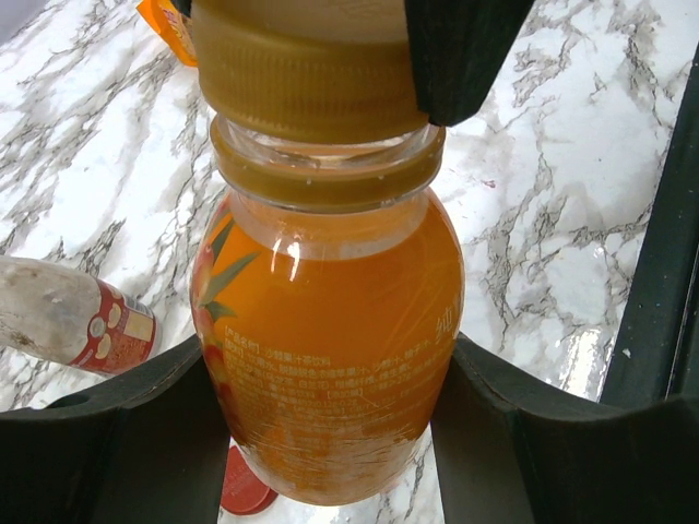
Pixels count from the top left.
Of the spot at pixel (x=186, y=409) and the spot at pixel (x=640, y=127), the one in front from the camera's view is the spot at pixel (x=186, y=409).
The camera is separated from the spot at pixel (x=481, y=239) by 0.30 meters.
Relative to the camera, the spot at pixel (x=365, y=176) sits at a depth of 0.06 meters.
